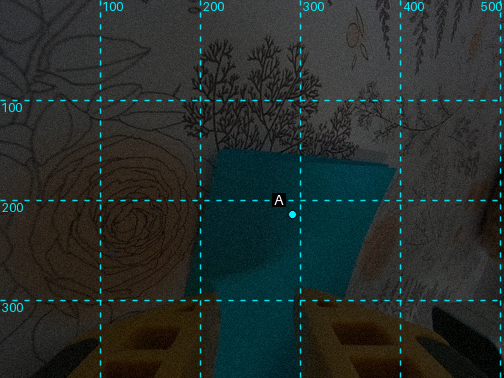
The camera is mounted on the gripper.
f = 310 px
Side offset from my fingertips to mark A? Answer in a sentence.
Centering the tool tip on mark A calls for a sideways translation of 1.2 centimetres right.
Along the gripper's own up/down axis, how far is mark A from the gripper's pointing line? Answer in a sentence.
In the wrist camera image, the vertical offset of mark A from the gripper's pointing line is 2.2 centimetres up.
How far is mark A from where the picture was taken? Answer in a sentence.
Seen from the camera, mark A lies at a depth of 10.0 centimetres.
